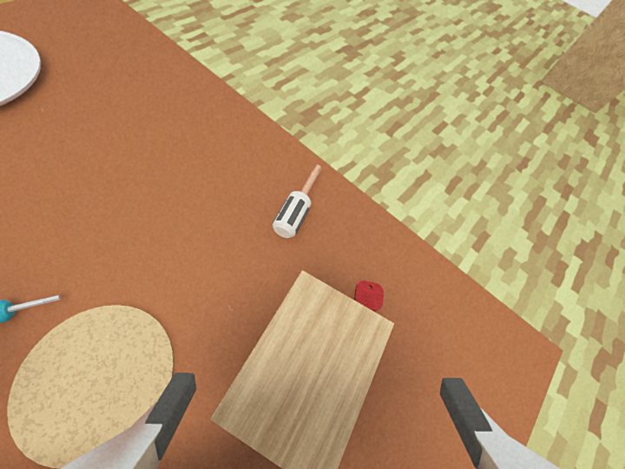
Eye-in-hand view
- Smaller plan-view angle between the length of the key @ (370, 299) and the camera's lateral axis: 80 degrees
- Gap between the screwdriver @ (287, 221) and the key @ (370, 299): 7 centimetres
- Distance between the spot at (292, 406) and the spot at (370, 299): 13 centimetres
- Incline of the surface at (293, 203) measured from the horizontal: 8 degrees
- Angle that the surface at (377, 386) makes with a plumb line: 90 degrees
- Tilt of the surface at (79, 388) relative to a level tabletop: 0 degrees
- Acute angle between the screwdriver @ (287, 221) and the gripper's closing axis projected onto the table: 68 degrees
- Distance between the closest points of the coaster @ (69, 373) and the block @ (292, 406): 5 centimetres
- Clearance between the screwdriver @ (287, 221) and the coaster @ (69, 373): 12 centimetres
